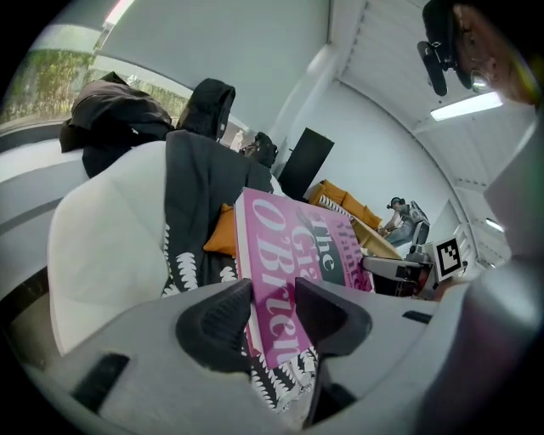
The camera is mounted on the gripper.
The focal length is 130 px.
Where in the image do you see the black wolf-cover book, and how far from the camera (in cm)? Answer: I can't find the black wolf-cover book in this picture.
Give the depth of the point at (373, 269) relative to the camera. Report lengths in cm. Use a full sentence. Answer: From where the picture was taken, the point at (373, 269) is about 17 cm away.
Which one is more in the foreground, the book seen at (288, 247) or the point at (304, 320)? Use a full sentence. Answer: Looking at the book seen at (288, 247) and the point at (304, 320), what sits nearer the lens is the point at (304, 320).
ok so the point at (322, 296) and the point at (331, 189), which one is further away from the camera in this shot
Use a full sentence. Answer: Between the point at (322, 296) and the point at (331, 189), the object deeper in the scene is the point at (331, 189).
